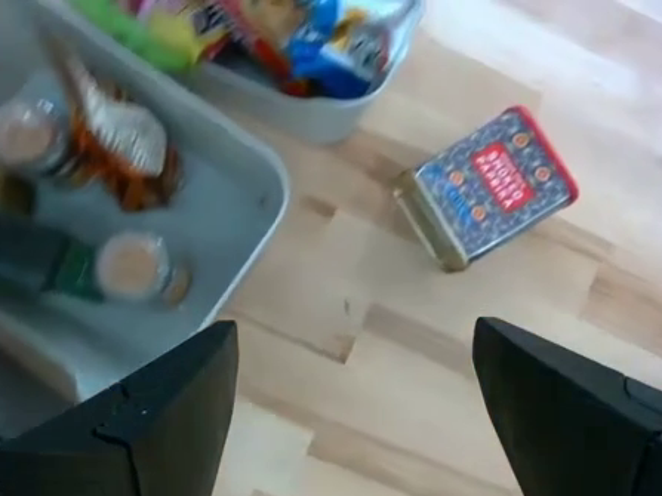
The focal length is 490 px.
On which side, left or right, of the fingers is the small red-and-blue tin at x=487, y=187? Right.
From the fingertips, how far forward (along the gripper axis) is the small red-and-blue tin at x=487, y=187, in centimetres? Roughly 17.6 cm.
